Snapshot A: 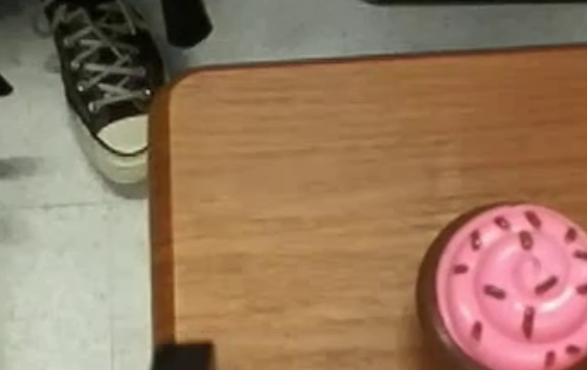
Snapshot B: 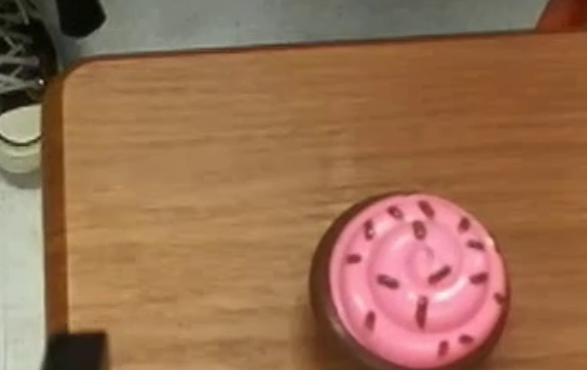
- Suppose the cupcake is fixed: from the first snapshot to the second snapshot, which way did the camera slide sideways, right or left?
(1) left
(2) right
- (2)
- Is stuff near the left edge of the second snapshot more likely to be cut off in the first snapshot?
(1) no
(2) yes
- (1)
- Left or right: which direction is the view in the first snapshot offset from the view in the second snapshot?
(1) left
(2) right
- (1)
